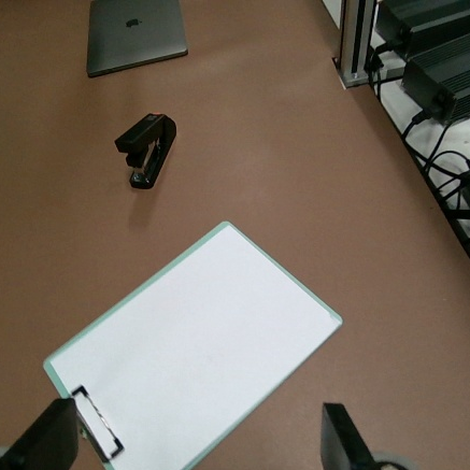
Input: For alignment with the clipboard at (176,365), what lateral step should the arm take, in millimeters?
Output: 50 millimeters left
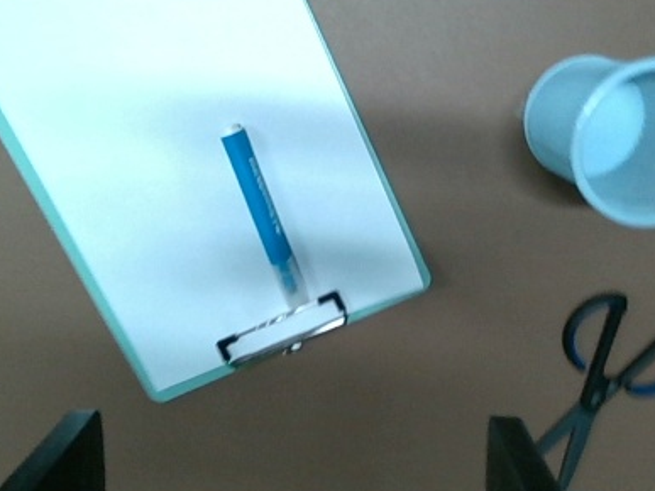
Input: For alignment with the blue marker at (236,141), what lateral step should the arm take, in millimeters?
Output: 57 millimeters left
